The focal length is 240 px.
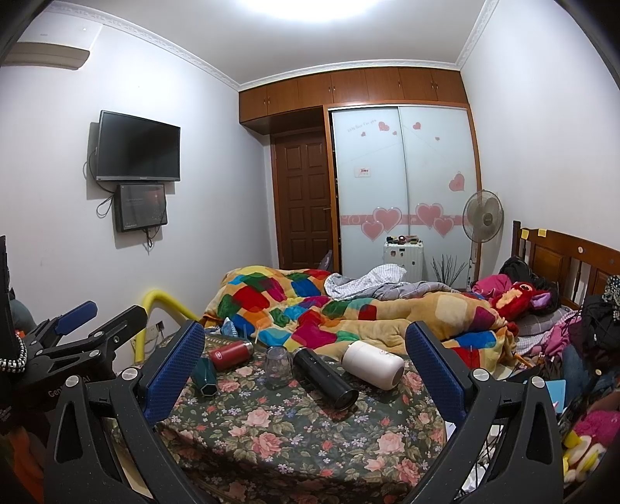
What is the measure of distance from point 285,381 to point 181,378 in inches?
19.66

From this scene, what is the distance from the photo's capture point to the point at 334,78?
78.83 inches

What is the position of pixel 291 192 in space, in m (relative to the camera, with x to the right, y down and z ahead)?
(-0.149, -0.840, 3.086)

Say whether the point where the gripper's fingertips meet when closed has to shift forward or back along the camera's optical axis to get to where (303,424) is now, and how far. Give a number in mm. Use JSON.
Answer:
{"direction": "forward", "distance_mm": 266}

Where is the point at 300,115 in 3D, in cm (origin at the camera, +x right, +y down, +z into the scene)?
(-2.7, -158.3, 236.6)

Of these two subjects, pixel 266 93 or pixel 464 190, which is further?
pixel 266 93

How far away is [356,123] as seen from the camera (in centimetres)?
209.7

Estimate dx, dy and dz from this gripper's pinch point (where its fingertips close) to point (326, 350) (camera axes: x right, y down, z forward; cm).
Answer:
(7.8, 27.8, 63.1)

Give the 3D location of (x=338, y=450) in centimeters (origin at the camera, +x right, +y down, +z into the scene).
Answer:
(6.4, 34.7, 32.3)

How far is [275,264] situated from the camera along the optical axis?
335.8 centimetres

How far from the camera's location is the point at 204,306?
6.341 ft

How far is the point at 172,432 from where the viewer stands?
1.187 ft

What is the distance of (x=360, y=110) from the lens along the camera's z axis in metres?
2.047

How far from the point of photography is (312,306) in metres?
1.082

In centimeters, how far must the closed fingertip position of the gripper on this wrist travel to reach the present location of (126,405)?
9.9

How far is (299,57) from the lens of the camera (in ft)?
5.888

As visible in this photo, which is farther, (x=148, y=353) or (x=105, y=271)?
(x=148, y=353)

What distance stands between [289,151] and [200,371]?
9.816 ft

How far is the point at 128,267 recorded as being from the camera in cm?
120.9

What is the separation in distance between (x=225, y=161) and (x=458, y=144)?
7.752 feet

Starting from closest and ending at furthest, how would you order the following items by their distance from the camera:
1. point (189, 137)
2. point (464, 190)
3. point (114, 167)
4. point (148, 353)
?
point (114, 167) → point (148, 353) → point (189, 137) → point (464, 190)

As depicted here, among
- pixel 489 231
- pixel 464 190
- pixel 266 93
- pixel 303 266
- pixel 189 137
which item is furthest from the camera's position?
pixel 303 266

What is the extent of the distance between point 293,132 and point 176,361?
10.775 ft

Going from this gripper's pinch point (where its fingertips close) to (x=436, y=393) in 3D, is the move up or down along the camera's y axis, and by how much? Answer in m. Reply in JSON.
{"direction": "down", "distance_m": 0.021}

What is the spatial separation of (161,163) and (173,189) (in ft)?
0.826

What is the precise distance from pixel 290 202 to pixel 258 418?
2.902 meters

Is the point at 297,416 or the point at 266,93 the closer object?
the point at 297,416
